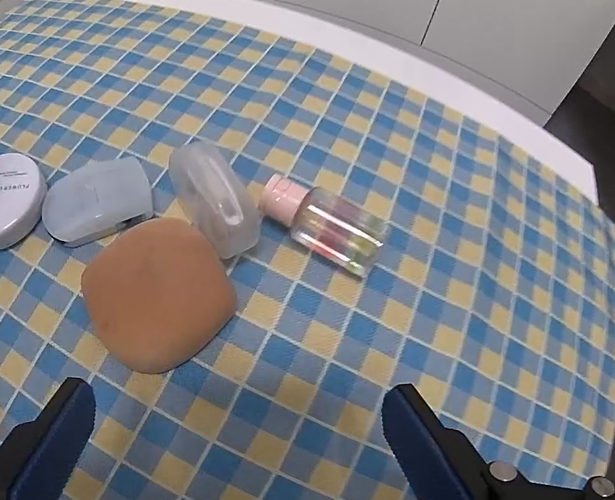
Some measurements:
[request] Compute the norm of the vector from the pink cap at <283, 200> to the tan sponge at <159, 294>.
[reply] Roughly 7.2 centimeters.
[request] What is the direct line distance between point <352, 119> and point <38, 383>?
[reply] I'd say 22.8 centimeters.
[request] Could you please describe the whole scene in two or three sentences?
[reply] Several small items lie on a surface covered with a blue, yellow and white checked cloth: a tan rounded pad, two translucent plastic objects, a small clear bottle with a pink cap, and part of a round white object at the left edge. Two dark gripper fingers reach in from the bottom of the view. A white edge and pale panels can be seen behind the cloth.
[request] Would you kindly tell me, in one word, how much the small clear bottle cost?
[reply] Unknown
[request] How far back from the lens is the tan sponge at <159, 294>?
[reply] Somewhere near 15.4 centimeters.
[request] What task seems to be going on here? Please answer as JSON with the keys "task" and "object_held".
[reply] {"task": "possibly picking up or arranging small items on a covered surface", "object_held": null}
